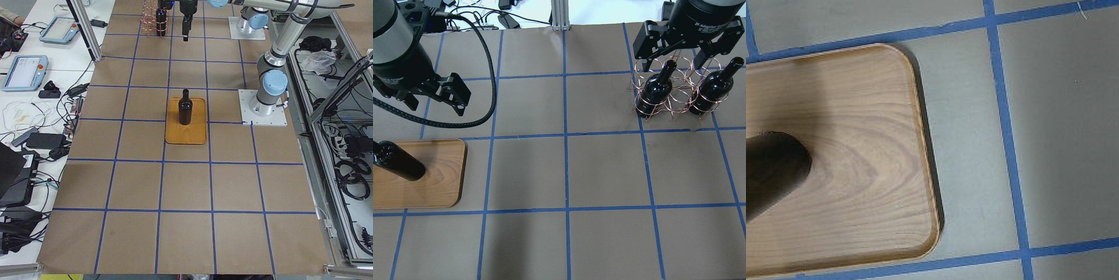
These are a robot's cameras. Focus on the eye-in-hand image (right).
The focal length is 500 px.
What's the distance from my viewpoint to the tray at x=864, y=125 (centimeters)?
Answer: 51.3 centimeters
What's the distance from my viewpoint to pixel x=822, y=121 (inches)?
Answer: 20.4 inches
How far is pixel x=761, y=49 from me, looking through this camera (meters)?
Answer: 0.516 meters
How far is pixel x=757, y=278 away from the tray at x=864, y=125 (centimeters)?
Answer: 20.8 centimeters
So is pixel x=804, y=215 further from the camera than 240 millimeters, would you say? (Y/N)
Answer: Y
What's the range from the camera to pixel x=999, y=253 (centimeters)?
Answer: 51.8 centimeters
